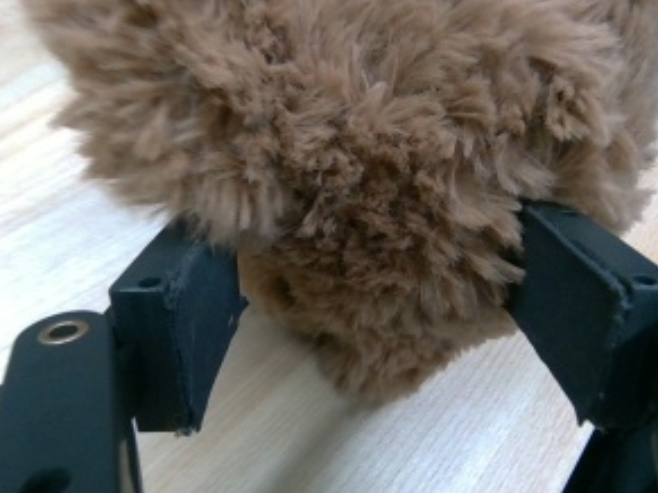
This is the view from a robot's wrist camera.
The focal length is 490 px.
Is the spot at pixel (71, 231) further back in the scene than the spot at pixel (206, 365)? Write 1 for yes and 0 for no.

1

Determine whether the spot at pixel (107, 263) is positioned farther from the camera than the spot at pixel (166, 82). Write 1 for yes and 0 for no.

1

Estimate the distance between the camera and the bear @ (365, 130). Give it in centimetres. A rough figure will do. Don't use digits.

Nine centimetres

